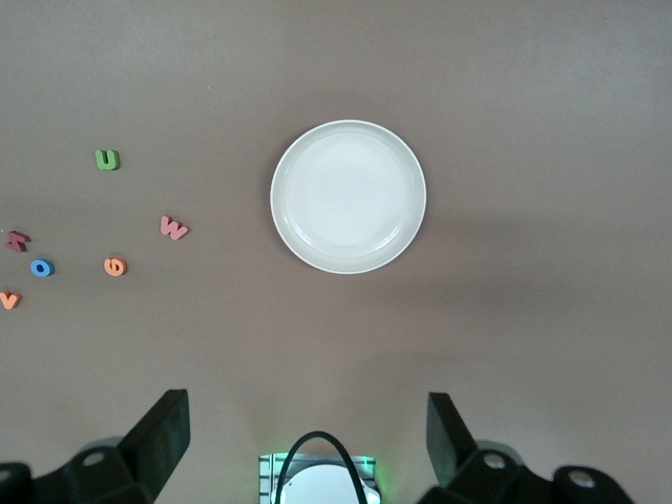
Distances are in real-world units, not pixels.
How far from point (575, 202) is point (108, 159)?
61.9cm

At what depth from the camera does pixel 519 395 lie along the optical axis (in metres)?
0.650

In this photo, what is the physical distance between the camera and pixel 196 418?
0.648 m

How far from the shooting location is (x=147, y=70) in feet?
1.584

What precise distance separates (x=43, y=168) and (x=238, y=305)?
0.306 metres

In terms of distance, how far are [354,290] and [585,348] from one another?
37.4 centimetres

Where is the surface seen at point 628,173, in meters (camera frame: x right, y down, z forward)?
(0.388, -0.107, 0.539)

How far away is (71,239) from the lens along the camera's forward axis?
54.7 cm

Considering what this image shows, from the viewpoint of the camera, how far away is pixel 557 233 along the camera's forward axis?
1.848 ft

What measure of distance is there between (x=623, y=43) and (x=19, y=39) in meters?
0.716

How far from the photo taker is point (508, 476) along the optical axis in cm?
9.9

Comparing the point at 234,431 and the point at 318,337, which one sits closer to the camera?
the point at 318,337

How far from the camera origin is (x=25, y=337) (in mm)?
592

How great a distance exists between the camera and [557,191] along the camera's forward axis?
21.42 inches

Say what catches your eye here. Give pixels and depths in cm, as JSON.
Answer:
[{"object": "beige plate", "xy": [348, 197], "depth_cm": 53.7}]

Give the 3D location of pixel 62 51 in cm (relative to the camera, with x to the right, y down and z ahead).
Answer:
(-32.5, -23.7, 47.4)

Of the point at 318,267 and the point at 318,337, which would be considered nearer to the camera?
the point at 318,267
